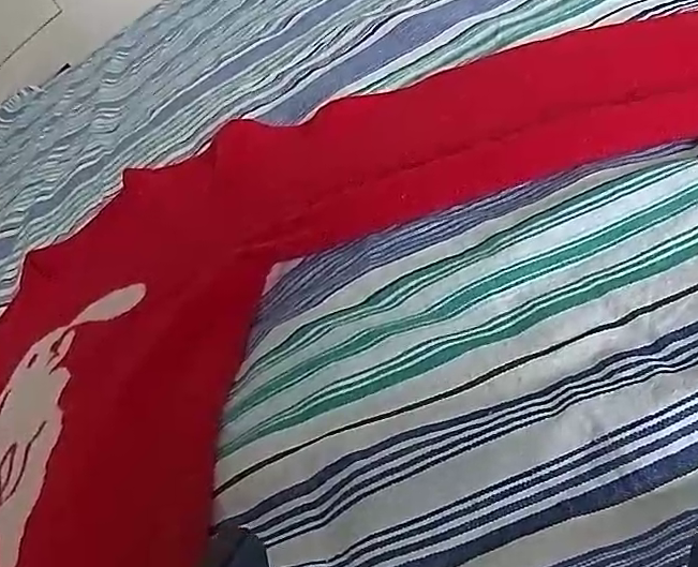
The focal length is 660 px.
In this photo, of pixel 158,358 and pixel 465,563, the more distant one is pixel 158,358.
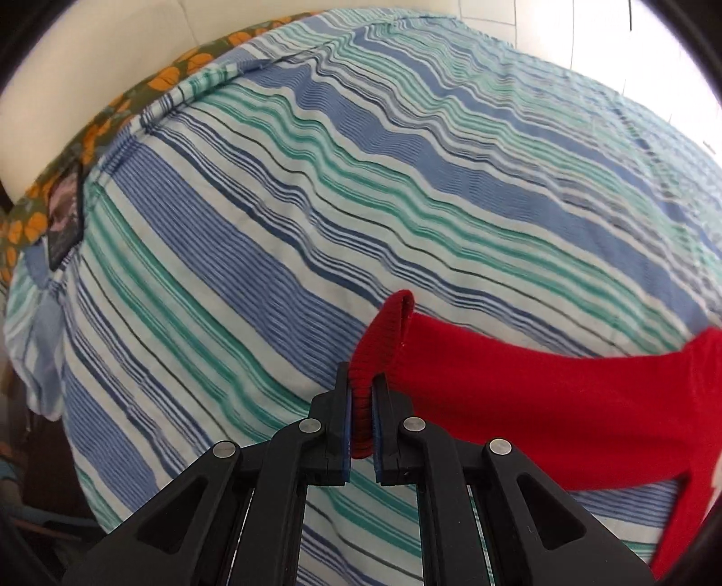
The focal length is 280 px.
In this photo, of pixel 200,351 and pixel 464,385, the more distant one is pixel 200,351.
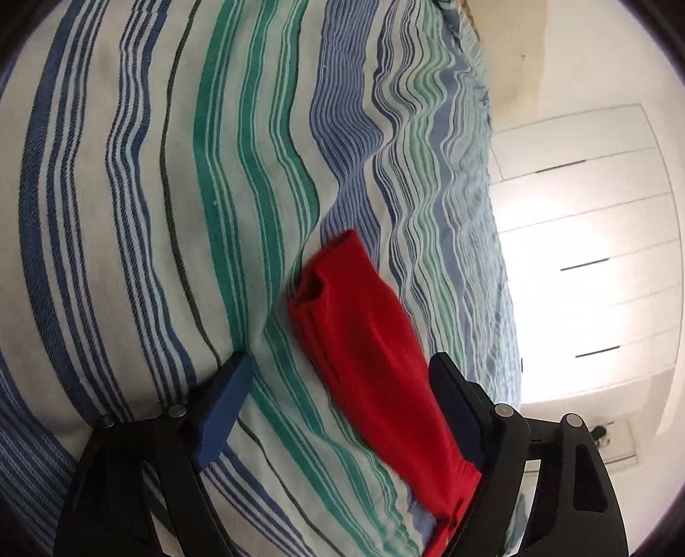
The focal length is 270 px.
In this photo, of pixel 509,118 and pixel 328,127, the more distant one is pixel 509,118.
